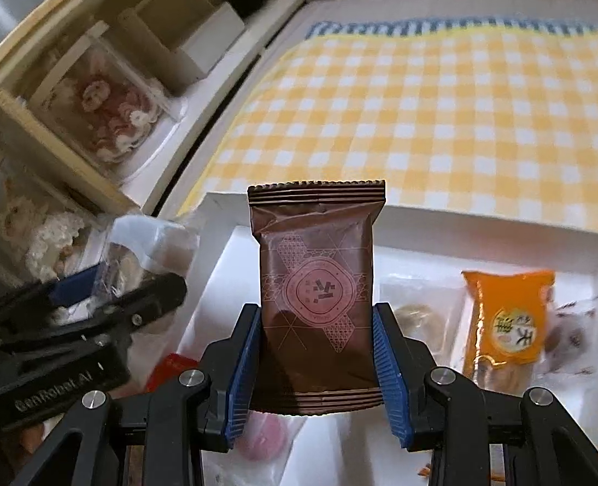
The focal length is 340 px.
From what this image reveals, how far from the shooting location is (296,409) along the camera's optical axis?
0.351 ft

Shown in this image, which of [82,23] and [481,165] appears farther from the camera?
[82,23]

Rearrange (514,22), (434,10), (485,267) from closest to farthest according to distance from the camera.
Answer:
(485,267) < (514,22) < (434,10)

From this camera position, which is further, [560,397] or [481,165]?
[481,165]

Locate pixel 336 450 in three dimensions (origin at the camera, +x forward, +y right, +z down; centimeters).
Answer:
(17.5, 2.1, 12.6)

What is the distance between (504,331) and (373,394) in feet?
0.30

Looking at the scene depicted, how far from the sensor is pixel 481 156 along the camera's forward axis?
239 millimetres

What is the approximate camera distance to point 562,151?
0.668 ft

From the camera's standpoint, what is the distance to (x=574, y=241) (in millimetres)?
142

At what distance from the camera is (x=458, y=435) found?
55mm

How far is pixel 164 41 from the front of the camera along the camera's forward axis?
48.2cm

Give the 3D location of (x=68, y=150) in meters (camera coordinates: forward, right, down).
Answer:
(0.303, -0.260, -0.099)

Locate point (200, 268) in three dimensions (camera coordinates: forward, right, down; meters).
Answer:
(0.279, -0.084, 0.022)

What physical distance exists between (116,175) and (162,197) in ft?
0.32

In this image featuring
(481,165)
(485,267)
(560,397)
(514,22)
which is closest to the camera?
(560,397)

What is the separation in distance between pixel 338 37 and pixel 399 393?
1.428 feet

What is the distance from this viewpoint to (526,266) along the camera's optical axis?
17.3cm

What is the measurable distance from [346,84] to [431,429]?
353 millimetres

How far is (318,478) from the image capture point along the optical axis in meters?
0.17

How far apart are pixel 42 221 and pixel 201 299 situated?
271 millimetres

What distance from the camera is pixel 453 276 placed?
197mm

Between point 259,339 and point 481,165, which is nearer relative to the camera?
point 259,339

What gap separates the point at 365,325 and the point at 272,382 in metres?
0.04
